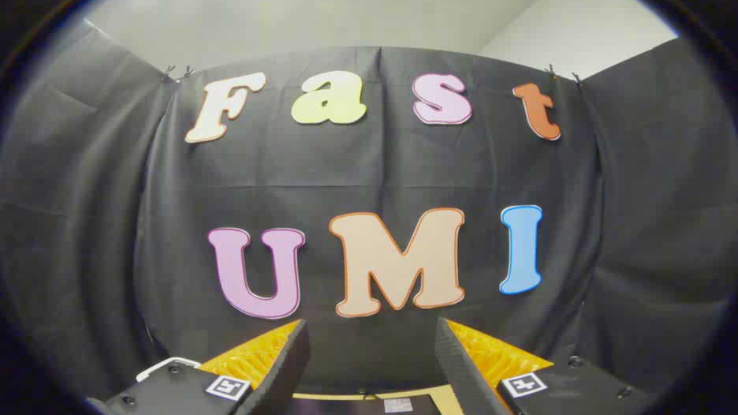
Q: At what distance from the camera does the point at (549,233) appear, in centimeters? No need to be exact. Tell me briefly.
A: Relative to the camera, the point at (549,233) sits at a depth of 72 cm.
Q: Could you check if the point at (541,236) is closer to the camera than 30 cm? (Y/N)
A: N
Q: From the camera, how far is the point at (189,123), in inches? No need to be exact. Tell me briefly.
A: Along the camera's viewing axis, the point at (189,123) is 29 in out.
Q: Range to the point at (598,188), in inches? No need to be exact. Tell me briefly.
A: Looking through the camera, the point at (598,188) is about 29 in away.
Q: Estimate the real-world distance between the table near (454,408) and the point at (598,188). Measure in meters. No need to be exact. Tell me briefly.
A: The distance from the table near (454,408) to the point at (598,188) is 1.07 m.
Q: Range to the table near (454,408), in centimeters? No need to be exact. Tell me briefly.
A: In camera coordinates, the table near (454,408) has a depth of 48 cm.
